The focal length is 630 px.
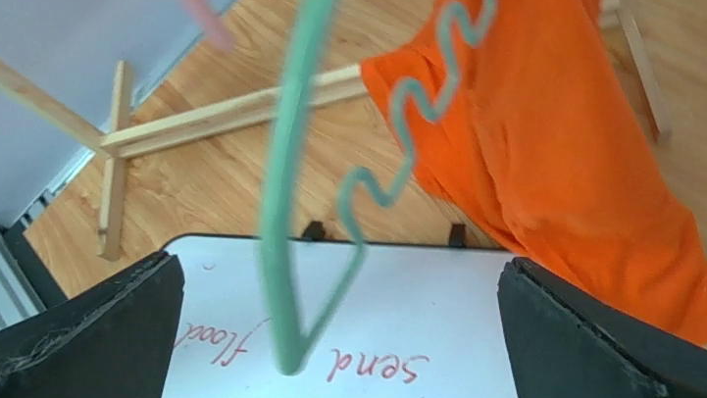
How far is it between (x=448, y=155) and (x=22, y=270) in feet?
1.830

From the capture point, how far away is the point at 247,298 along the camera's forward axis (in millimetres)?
565

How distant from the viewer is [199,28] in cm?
85.4

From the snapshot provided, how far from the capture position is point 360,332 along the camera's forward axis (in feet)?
1.640

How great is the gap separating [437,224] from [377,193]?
0.226ft

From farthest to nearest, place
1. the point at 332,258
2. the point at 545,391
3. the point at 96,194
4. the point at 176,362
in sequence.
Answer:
the point at 96,194, the point at 332,258, the point at 176,362, the point at 545,391

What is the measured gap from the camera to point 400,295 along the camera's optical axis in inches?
20.97

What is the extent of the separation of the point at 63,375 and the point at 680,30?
2.164ft

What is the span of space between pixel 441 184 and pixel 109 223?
39.3 centimetres

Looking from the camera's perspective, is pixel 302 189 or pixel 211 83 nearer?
pixel 302 189

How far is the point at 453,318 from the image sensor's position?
19.56 inches

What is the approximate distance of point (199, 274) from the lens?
610 mm

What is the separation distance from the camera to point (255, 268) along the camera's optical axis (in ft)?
1.990

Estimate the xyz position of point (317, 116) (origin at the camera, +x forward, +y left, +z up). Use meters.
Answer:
(0.715, 0.041, 0.094)

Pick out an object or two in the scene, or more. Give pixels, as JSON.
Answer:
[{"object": "hanger", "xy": [302, 118]}, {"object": "t-shirt", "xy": [559, 103]}]

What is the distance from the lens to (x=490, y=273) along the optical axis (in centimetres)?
53.5

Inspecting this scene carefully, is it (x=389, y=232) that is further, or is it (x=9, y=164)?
(x=9, y=164)

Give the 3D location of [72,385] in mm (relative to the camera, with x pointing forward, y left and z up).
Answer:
(91, 41, -27)
